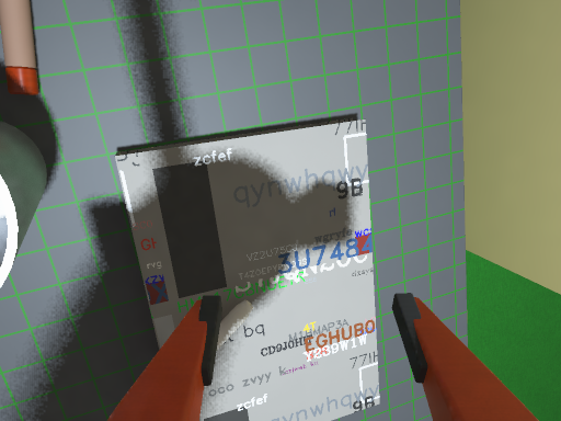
Question: Who's farther from the camera here, the spot at pixel (552, 105) or the plug at (233, 321)?
Answer: the spot at pixel (552, 105)

Question: Is the spot at pixel (80, 152) less than 47 cm from the camera? Return a boolean.
Answer: true

Question: how much further is the spot at pixel (387, 276) than the book at (270, 255) from the cam
Round it.
Answer: 6 cm

